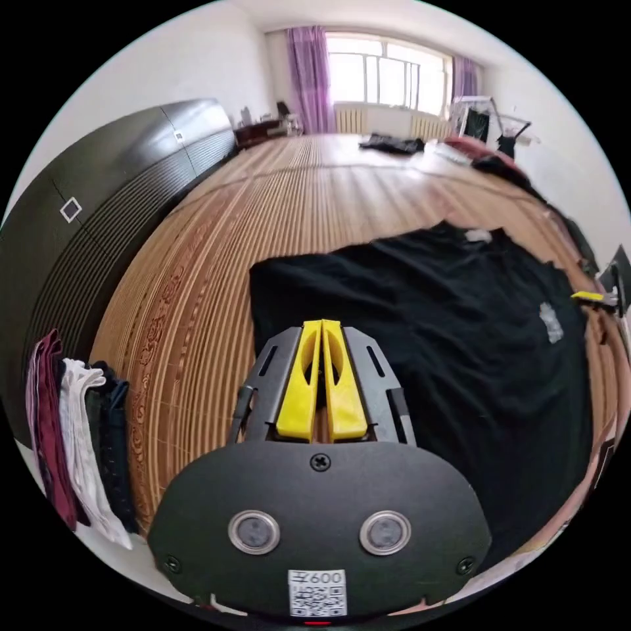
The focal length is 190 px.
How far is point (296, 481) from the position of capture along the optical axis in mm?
39

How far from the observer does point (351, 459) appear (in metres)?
0.044

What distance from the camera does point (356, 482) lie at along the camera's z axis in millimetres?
38

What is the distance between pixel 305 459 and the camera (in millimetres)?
44

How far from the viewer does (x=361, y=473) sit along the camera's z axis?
4.0 cm

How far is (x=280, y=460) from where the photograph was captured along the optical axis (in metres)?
0.043

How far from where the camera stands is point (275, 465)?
4.2cm

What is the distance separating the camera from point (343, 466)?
42 mm

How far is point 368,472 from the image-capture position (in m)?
0.040
